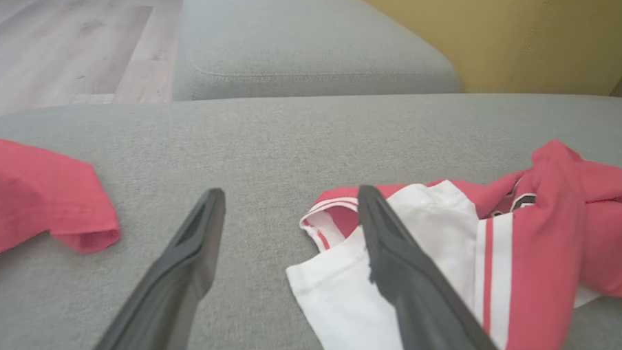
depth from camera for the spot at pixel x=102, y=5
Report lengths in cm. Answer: about 195.6 cm
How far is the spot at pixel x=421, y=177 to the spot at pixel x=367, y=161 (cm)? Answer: about 4.9 cm
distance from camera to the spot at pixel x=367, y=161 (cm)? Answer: about 31.3 cm
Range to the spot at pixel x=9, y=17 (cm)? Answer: about 163.5 cm
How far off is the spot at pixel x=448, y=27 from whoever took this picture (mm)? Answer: about 775 mm
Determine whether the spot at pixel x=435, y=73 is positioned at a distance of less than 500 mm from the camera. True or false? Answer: false
